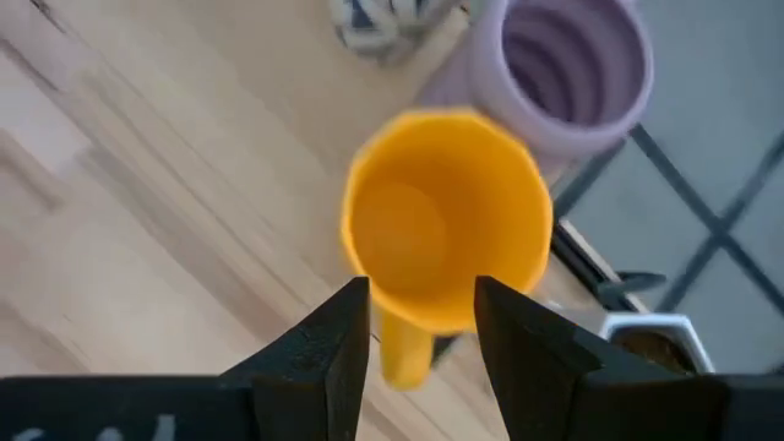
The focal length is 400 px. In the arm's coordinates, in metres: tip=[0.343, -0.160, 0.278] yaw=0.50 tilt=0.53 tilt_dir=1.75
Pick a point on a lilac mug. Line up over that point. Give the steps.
Lilac mug: at (589, 54)
Spot straight below the gripper: (347, 282)
Gap right in the picture ≈ 0.103 m
Gap up in the picture ≈ 0.116 m
Picture right, in the arm's axes = (cos(yaw), sin(yaw)) = (cos(0.50), sin(0.50)) = (0.878, 0.479)
Picture up, in the arm's axes = (-sin(yaw), cos(yaw)) = (-0.479, 0.878)
Move = gap right × picture right + gap up × picture up = 0.103 × (0.878, 0.479) + 0.116 × (-0.479, 0.878) = (0.035, 0.151) m
New position = tip + move = (0.343, -0.160) + (0.035, 0.151) = (0.378, -0.009) m
Distance to move = √(0.035² + 0.151²) = 0.155 m
Lined up before the move (within 0.02 m)? 0.155 ≥ 0.02, so no
